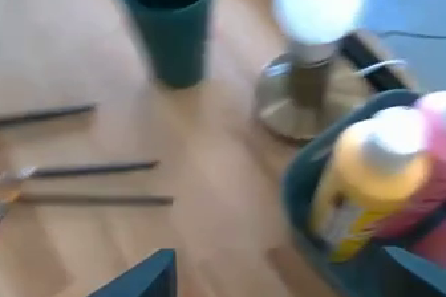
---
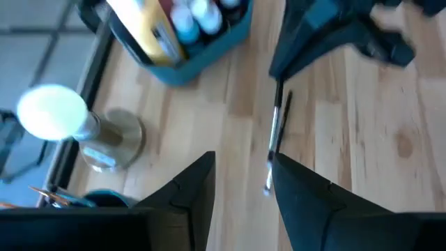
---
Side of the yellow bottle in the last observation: left.
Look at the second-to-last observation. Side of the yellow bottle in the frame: right.
